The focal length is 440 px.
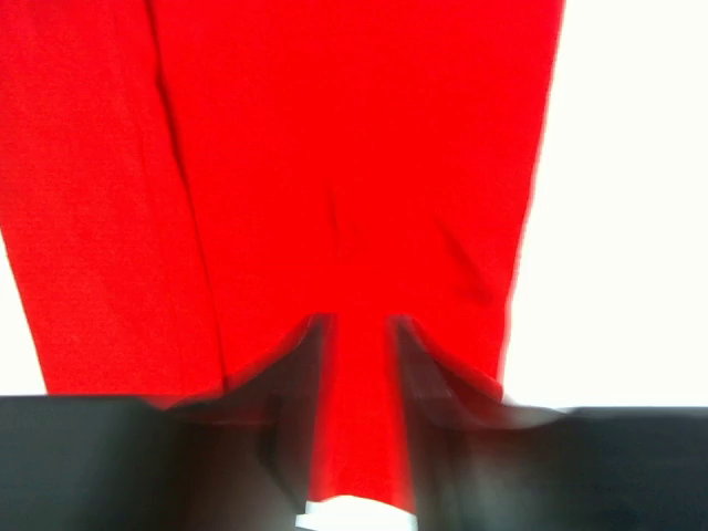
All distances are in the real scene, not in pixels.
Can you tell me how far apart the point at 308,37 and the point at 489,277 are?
0.442 feet

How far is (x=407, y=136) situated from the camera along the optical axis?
19.0 centimetres

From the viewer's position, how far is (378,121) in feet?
0.621

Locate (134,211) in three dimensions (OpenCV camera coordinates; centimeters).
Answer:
(-11.8, -3.1, 22.4)

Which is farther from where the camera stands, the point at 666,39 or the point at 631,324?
the point at 631,324

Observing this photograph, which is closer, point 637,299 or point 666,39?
point 666,39

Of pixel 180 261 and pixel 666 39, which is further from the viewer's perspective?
pixel 180 261

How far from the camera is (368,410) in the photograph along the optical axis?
247mm

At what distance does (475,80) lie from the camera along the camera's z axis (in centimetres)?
17.8

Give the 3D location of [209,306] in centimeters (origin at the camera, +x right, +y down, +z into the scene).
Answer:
(-8.4, 1.9, 23.7)

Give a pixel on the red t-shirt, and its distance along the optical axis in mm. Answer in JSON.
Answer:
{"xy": [333, 145], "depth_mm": 196}

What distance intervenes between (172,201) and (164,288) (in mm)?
49

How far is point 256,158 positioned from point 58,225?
119 mm

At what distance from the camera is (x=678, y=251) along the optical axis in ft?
0.637

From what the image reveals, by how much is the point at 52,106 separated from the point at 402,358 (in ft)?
0.687

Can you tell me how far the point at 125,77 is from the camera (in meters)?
0.196

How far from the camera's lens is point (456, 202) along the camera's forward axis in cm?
19.9

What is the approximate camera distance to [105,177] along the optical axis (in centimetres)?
21.9
